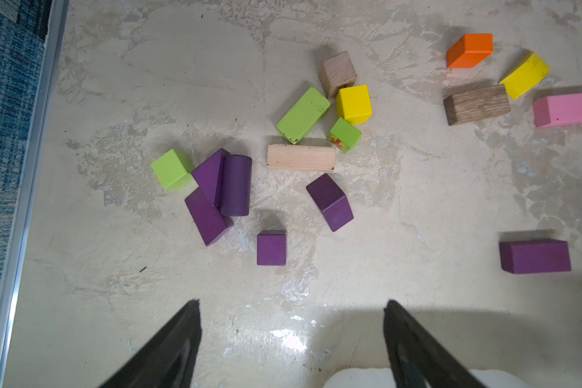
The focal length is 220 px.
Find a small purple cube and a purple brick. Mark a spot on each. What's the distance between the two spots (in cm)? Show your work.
Small purple cube: pixel (271, 239), depth ≈ 22.6 cm
Purple brick: pixel (532, 256), depth ≈ 23.3 cm
Difference across the image ≈ 27.1 cm
Depth difference = 23.3 − 22.6 = 0.7 cm
Distance = √(difference across the image² + depth difference²) = √(27.1² + 0.7²) = 27.1 cm
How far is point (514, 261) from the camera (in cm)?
23.3
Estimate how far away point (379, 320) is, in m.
0.247
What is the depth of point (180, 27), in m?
0.275
